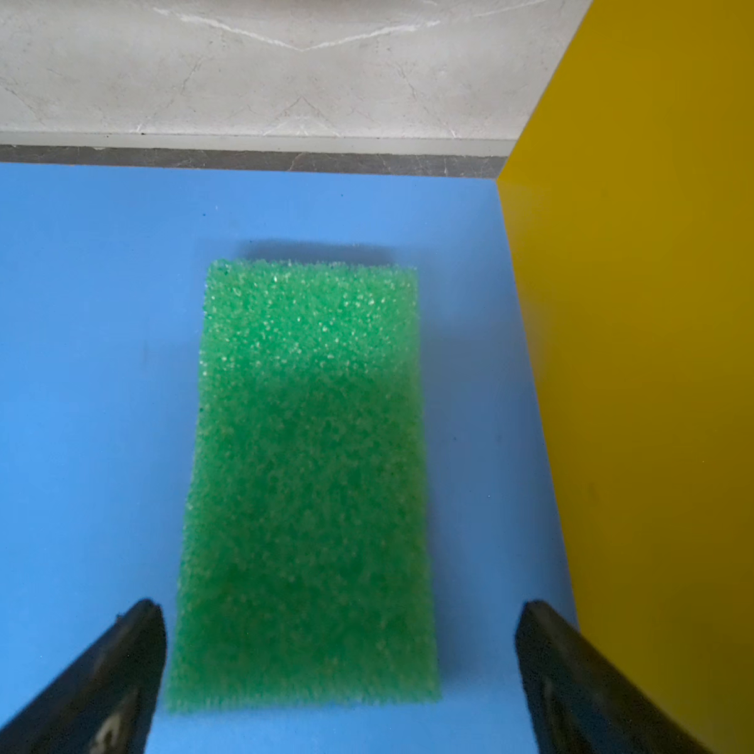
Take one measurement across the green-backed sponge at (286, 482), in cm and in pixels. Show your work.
Real size ≈ 6.5 cm
Edges: (191, 486), (425, 477)
Apparent size = √((425 − 191)² + (486 − 477)²) = 234 px
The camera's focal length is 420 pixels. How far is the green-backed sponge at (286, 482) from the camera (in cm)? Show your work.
Depth = focal length × real size / apparent size = 420 × 6.5 / 234 = 11.7 cm
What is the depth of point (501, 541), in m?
0.136
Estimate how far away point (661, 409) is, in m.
0.100
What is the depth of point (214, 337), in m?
0.127
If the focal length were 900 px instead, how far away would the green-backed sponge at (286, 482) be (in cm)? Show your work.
Depth = focal length × real size / apparent size = 900 × 6.5 / 234 = 25.0 cm
